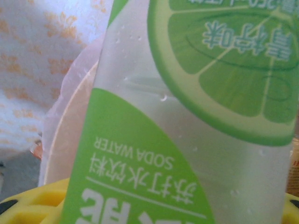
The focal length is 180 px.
> is the green lime-label bottle at <187, 116> on the gripper's right side
yes
> What's the distance from my viewpoint to the green lime-label bottle at <187, 116>? Answer in a sentence.
It's 5.6 cm away.
> In the hand cam, gripper up or down to aim squarely at the green lime-label bottle at <187, 116>? Answer in a sentence.
The answer is up.
